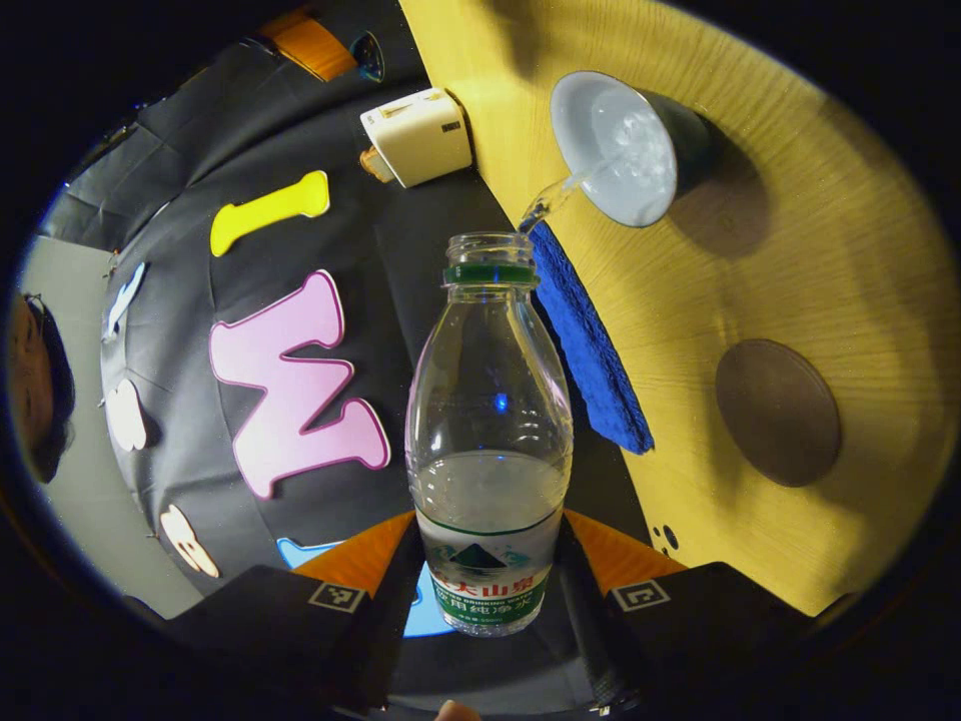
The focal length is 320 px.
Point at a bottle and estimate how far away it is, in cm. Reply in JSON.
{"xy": [491, 417], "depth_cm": 9.5}
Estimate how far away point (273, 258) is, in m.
0.451
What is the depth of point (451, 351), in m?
0.099
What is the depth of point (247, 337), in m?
0.428
